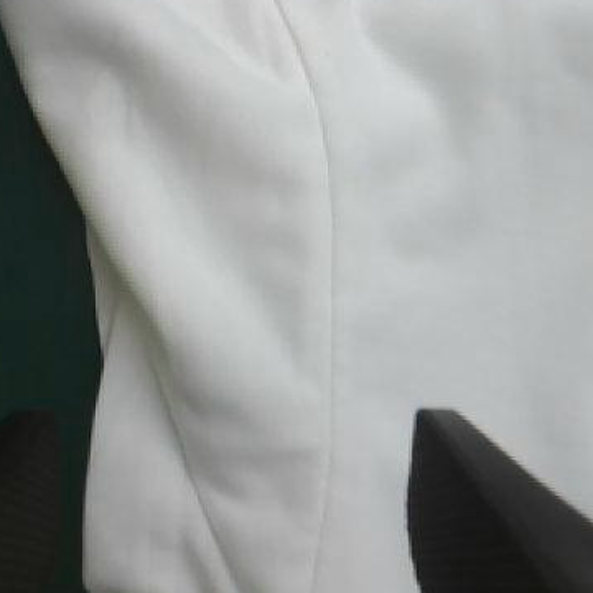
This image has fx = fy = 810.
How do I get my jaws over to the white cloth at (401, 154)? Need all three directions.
Looks like 4.2 centimeters right, 2.2 centimeters up and 10.3 centimeters forward.
